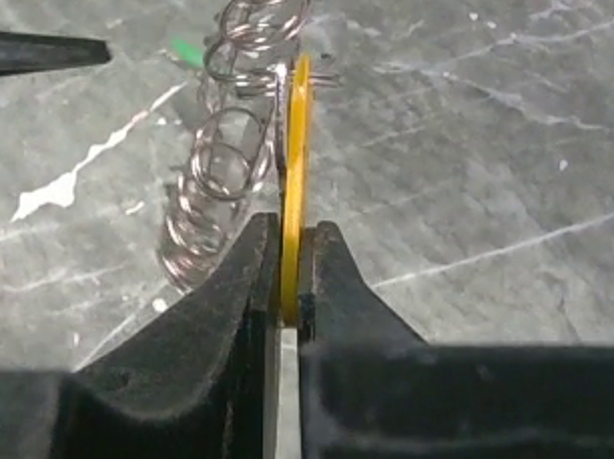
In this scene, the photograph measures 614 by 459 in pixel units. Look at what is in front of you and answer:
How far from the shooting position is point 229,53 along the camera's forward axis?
1.363ft

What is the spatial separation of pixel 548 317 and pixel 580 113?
111 millimetres

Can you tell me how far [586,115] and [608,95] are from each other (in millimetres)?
17

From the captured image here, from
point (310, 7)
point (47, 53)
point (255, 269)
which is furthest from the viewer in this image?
point (310, 7)

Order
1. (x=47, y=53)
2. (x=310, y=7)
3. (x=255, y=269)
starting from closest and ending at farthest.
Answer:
(x=255, y=269)
(x=47, y=53)
(x=310, y=7)

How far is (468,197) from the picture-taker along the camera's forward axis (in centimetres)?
41.9

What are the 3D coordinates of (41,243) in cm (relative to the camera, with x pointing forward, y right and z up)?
(42.0, -13.9, -0.7)

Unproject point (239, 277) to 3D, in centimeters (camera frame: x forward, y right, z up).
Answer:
(10.8, -0.9, -0.6)

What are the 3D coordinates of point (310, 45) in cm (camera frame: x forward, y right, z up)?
(41.6, 0.2, 9.9)

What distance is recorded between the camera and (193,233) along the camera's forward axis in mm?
419

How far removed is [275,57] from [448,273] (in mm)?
147

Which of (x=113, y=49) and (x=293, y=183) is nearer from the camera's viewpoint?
(x=293, y=183)

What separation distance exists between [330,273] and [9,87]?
357 mm

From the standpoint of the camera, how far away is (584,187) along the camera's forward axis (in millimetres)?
419

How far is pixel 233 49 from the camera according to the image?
41.5cm

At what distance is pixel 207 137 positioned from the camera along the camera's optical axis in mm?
417

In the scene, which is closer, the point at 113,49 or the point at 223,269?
the point at 223,269

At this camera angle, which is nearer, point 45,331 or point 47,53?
point 47,53

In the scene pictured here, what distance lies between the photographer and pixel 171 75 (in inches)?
16.40

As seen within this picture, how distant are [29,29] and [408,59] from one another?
8.02 inches

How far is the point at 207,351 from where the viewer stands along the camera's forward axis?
0.084 meters

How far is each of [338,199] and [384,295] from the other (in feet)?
0.184

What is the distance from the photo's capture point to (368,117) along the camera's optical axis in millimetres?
417
